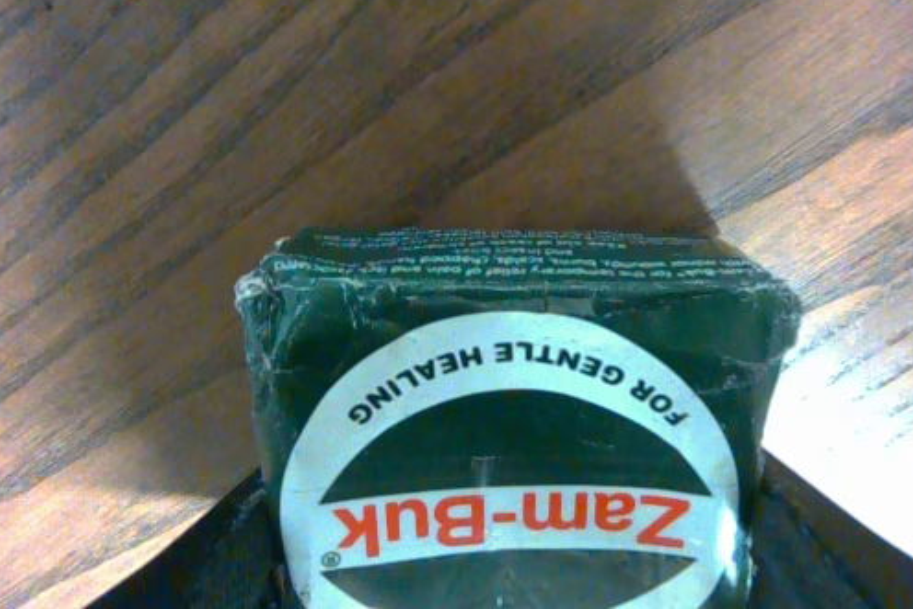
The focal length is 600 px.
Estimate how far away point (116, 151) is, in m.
0.084
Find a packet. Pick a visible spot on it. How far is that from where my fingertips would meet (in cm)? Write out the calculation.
Where the fingertips would meet: pixel (494, 494), depth ≈ 9.5 cm
Packet: pixel (514, 378), depth ≈ 6.2 cm
Ahead = object depth − fingertip depth = 6.2 − 9.5 = -3.3 cm
Right of the fingertips ≈ 0.2 cm
Down from the fingertips ≈ -2.4 cm
Straight-line distance = √(ahead² + right² + down²) = √((-3.3)² + 0.2² + (-2.4)²) = 4.1 cm
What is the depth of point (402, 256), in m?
0.070
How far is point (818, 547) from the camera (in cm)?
6.0
